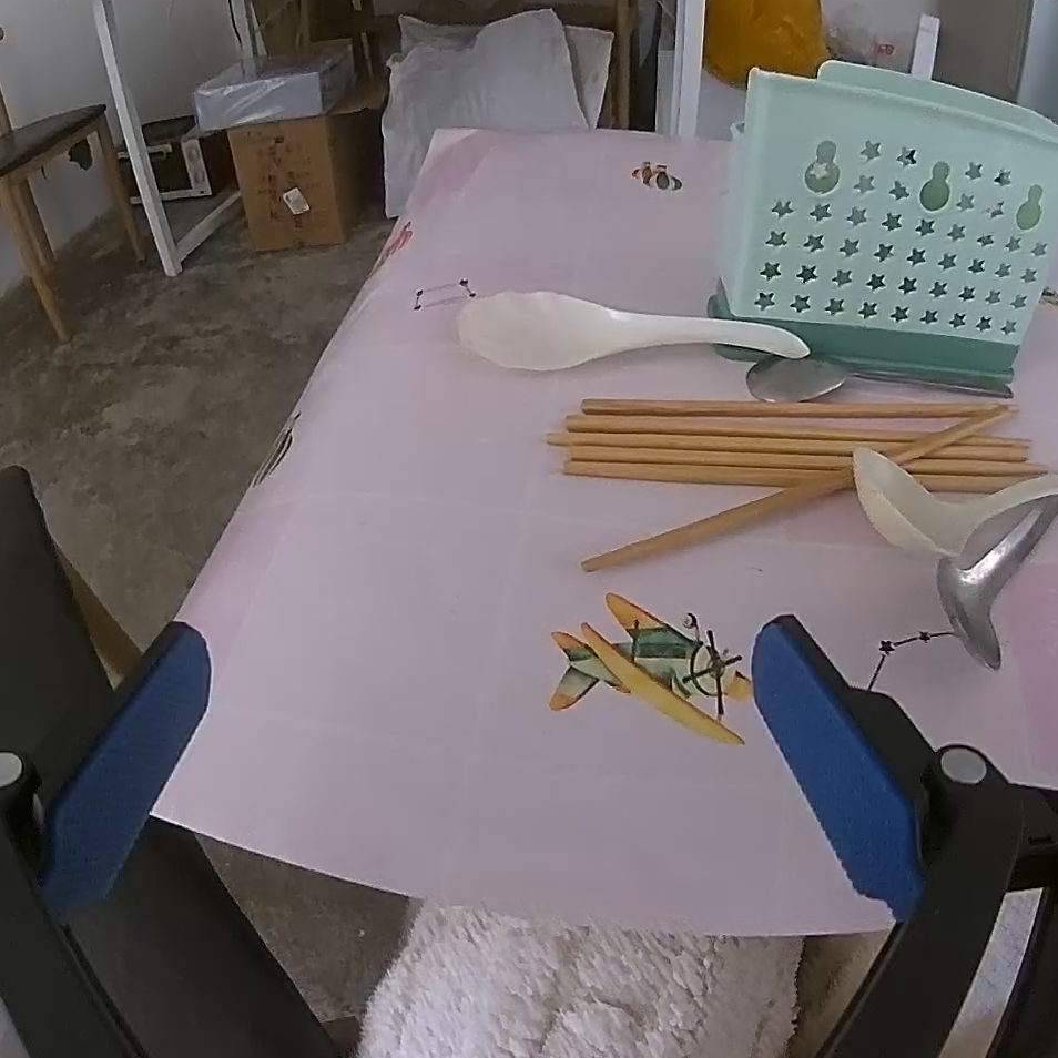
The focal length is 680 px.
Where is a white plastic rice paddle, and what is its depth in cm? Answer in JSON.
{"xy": [519, 327], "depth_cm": 33.8}
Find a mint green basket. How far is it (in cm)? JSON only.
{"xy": [895, 217], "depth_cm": 26.2}
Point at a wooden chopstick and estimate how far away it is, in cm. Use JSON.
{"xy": [592, 408], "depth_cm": 29.3}
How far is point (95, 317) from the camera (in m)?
1.288
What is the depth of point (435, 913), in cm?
19.5
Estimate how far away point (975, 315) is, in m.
0.279
